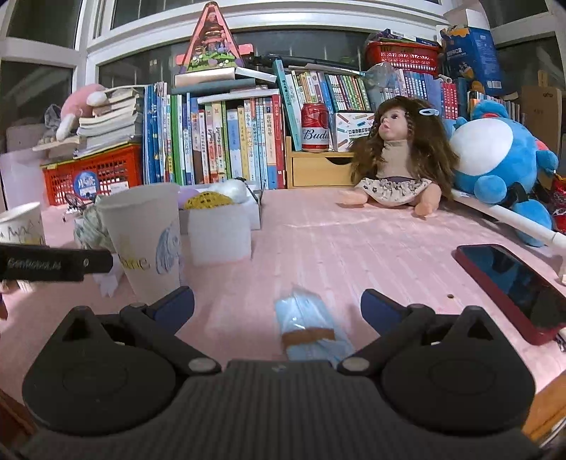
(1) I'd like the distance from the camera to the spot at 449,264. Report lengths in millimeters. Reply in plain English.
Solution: The spot at 449,264 has a depth from the camera of 239 mm.
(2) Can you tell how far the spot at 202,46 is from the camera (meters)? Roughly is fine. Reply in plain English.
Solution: From the lens, the spot at 202,46 is about 0.60 m away.
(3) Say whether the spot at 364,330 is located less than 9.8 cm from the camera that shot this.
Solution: no
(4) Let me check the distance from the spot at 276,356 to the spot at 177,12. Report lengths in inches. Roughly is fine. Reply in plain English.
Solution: Going straight from the spot at 276,356 to the spot at 177,12 covers 38 in.
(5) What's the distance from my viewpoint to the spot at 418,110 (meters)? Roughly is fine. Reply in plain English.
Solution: From the viewpoint of this photo, the spot at 418,110 is 0.42 m away.
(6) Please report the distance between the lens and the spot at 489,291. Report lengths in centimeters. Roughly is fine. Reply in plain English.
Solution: The spot at 489,291 sits 18 cm from the camera.
